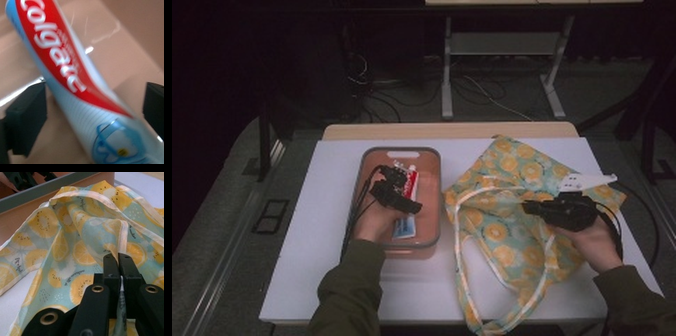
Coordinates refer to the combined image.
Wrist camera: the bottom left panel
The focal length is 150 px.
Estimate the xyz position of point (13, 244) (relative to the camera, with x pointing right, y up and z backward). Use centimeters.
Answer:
(-9.0, 1.2, -21.1)

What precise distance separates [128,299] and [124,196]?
0.124 meters

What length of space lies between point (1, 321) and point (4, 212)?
0.142 metres

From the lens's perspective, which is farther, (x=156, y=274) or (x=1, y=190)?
(x=1, y=190)

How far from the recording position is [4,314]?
203 millimetres

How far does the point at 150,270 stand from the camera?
16.8cm

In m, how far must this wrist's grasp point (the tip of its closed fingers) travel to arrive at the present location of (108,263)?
0.020

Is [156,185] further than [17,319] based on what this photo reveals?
Yes

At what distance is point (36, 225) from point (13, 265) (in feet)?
0.232

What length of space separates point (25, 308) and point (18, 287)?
0.045 m

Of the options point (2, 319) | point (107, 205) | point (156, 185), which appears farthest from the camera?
point (156, 185)

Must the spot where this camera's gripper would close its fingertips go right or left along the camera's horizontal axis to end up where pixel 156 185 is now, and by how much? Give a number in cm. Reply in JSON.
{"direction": "right", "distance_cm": 15.8}

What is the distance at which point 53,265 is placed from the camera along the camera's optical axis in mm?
205

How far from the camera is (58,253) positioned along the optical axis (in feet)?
0.672

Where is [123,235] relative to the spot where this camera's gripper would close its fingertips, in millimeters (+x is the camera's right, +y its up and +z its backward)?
(13, 22, -14)

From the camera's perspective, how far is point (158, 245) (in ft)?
0.506

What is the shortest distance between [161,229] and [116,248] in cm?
8.2

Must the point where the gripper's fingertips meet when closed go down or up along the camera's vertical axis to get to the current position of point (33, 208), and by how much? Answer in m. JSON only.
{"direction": "up", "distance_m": 0.075}

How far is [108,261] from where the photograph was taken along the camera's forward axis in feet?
0.306

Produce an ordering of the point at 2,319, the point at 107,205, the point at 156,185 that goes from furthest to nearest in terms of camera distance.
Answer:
the point at 156,185 > the point at 2,319 > the point at 107,205

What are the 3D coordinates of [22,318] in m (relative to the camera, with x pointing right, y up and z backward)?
(-0.069, -0.076, -0.185)

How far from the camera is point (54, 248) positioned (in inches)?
7.87

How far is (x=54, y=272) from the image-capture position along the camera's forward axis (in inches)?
8.14

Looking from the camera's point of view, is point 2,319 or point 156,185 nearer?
point 2,319

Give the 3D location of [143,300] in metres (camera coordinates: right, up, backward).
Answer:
(0.026, -0.020, -0.061)

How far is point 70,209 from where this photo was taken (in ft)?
0.551

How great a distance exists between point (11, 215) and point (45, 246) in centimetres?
6.5
